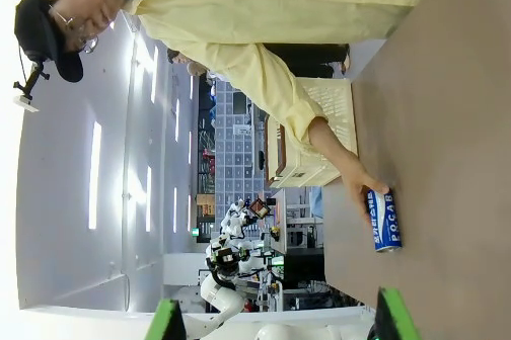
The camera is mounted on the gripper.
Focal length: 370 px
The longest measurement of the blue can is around 11.1 cm.
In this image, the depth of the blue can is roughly 68.8 cm.
